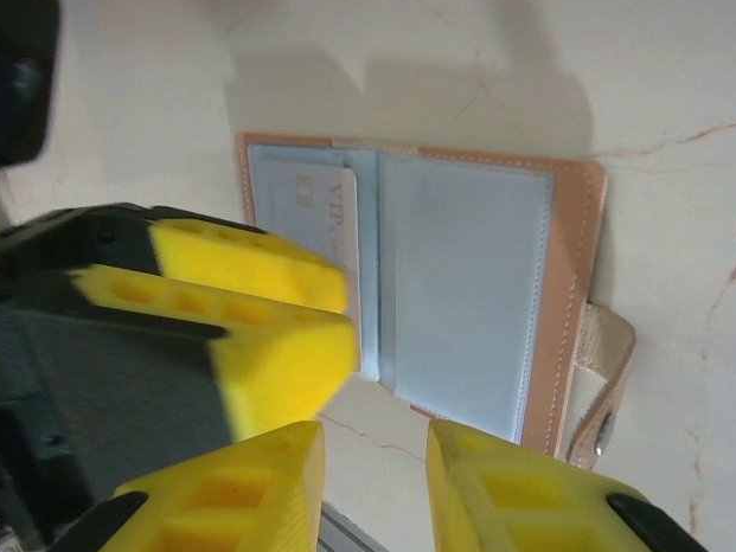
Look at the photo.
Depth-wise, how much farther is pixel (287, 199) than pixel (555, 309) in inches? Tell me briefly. That's about 2.3 in.
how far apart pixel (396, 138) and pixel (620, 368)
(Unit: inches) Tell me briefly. I get 4.0 in.
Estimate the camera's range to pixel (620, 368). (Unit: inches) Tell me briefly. That's 5.1 in.
